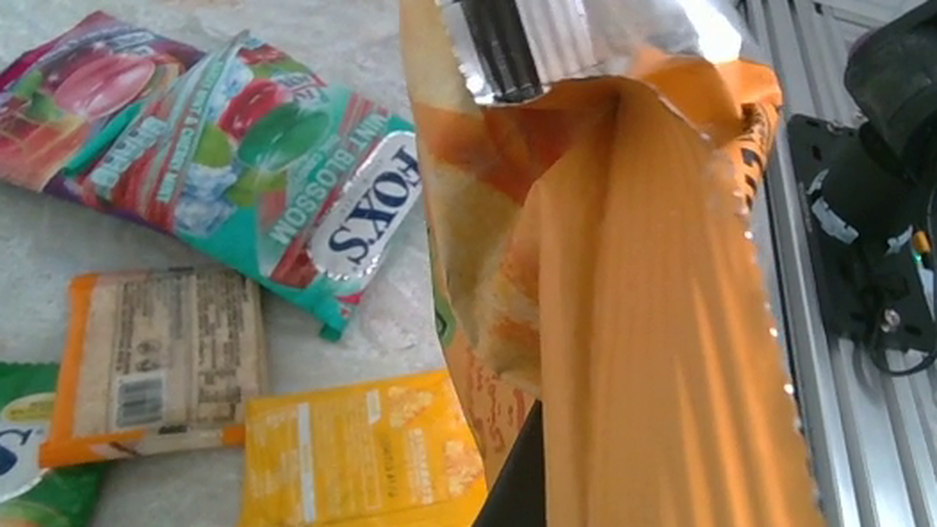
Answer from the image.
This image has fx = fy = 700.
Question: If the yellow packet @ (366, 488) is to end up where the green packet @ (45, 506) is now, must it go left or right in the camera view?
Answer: left

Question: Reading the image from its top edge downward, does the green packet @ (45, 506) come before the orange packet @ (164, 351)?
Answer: no

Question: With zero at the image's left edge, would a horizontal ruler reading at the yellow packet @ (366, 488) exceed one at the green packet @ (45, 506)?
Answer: yes

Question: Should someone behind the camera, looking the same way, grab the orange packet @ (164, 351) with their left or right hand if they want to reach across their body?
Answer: right

